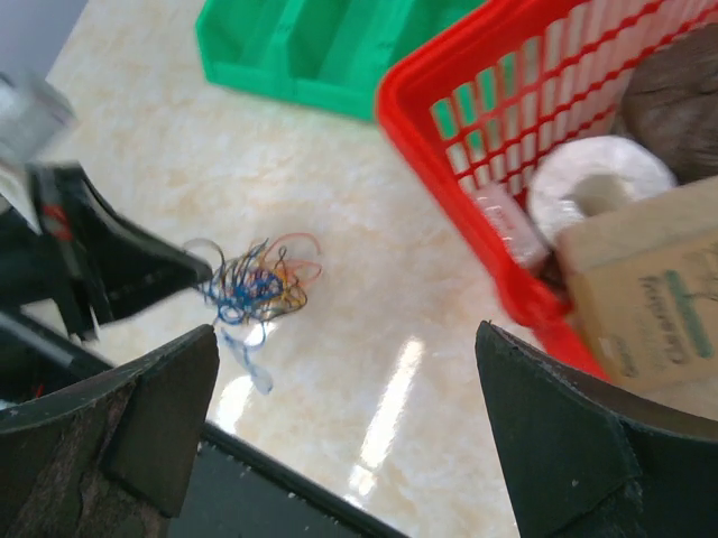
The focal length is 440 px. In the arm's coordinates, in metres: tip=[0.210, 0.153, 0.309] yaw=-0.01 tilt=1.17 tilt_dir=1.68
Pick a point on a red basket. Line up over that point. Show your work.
Red basket: pixel (567, 55)
Where the gripper would land: (432, 376)
Gap right in the picture ≈ 0.113 m
Gap up in the picture ≈ 0.197 m
Picture right, in the arm's axes = (cos(yaw), sin(yaw)) = (cos(-0.01), sin(-0.01)) = (1.000, -0.010)
Picture up, in the arm's axes = (-sin(yaw), cos(yaw)) = (0.010, 1.000)
Move = gap right * picture right + gap up * picture up = 0.113 * (1.000, -0.010) + 0.197 * (0.010, 1.000) = (0.115, 0.196) m
Goal = tip + move = (0.210, 0.153) + (0.115, 0.196) = (0.325, 0.349) m
Distance to move = sqrt(0.115^2 + 0.196^2) = 0.227 m
Lined up to begin with (within 0.02 m)? 0.227 >= 0.02, so no
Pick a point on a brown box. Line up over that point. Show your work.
Brown box: pixel (640, 263)
Where the gripper would land: (432, 376)
Gap right in the picture ≈ 0.140 m
Gap up in the picture ≈ 0.055 m
Picture right, in the arm's axes = (cos(yaw), sin(yaw)) = (cos(-0.01), sin(-0.01)) = (1.000, -0.010)
Picture up, in the arm's axes = (-sin(yaw), cos(yaw)) = (0.010, 1.000)
Move = gap right * picture right + gap up * picture up = 0.140 * (1.000, -0.010) + 0.055 * (0.010, 1.000) = (0.141, 0.054) m
Goal = tip + move = (0.210, 0.153) + (0.141, 0.054) = (0.351, 0.207) m
Distance to move = sqrt(0.141^2 + 0.054^2) = 0.151 m
Lined up to begin with (within 0.02 m)? 0.151 >= 0.02, so no
